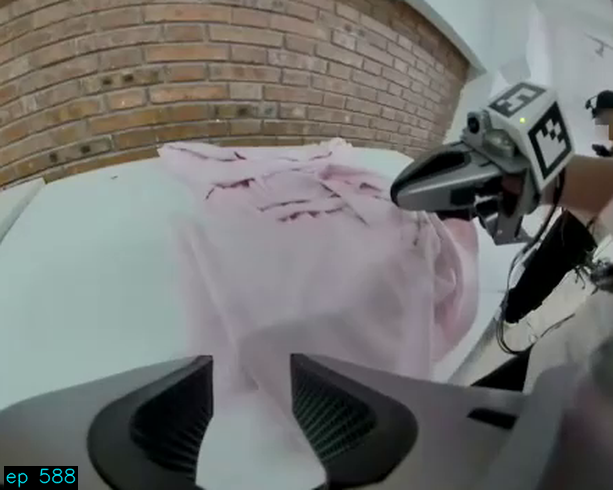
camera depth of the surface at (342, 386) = 63 millimetres
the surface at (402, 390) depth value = 58 millimetres
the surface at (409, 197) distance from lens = 189 millimetres
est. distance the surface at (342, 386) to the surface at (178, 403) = 60 millimetres
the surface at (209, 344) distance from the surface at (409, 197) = 214 millimetres
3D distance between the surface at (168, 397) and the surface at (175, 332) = 112 millimetres
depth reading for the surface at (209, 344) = 144 millimetres
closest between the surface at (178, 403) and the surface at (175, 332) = The surface at (178, 403)
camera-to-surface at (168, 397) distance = 50 millimetres
